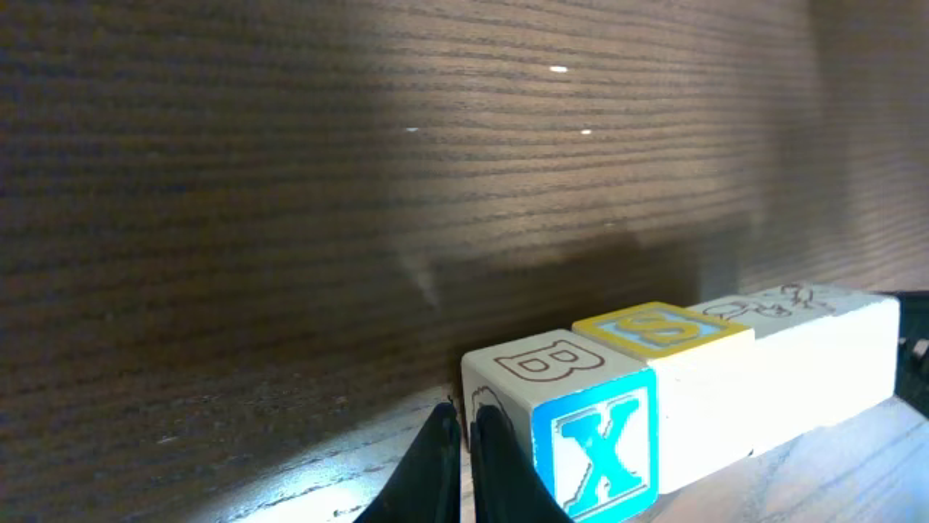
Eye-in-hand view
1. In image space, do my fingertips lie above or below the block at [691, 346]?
Below.
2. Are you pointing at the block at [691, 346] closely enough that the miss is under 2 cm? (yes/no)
no
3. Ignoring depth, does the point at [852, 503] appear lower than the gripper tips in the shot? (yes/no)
Yes.
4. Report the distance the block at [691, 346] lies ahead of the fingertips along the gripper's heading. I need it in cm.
1.1 cm.
